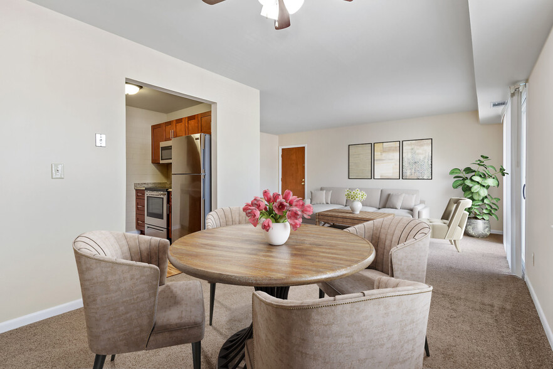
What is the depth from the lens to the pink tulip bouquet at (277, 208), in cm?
151.3
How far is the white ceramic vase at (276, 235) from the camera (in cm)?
151.8
